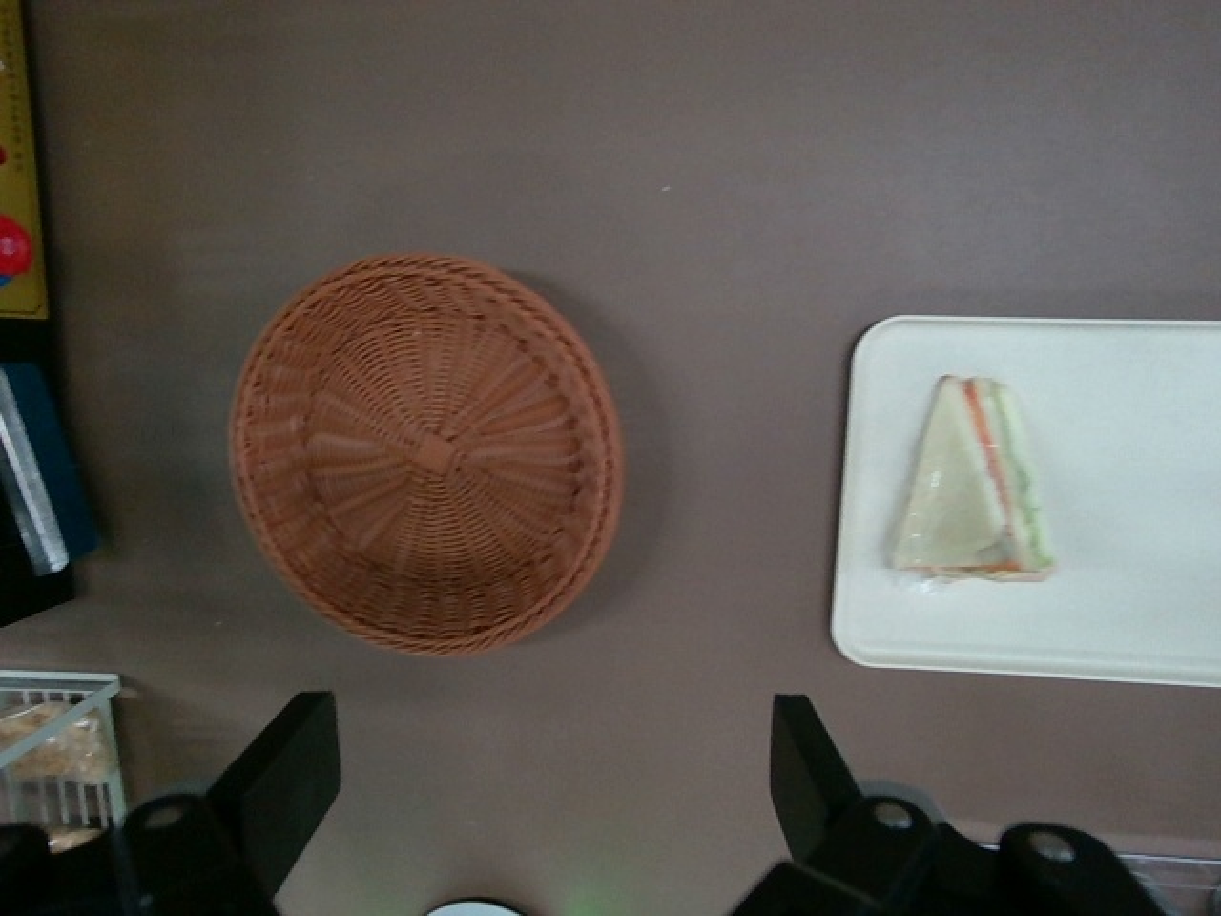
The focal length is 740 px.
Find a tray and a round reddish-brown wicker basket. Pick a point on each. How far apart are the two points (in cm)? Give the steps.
Tray: pixel (1117, 395), depth: about 51.7 cm
Round reddish-brown wicker basket: pixel (426, 443), depth: about 56.7 cm
Offset in the image plane: about 49.8 cm
Depth offset = 56.7 - 51.7 = 5.0 cm
Straight-line distance = sqrt(offset in the image plane^2 + depth offset^2) = sqrt(49.8^2 + 5.0^2) = 50.1 cm
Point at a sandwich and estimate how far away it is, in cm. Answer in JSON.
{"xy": [973, 516], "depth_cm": 46.8}
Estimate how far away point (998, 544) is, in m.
0.44
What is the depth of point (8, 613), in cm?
54.8
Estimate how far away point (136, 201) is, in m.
0.57
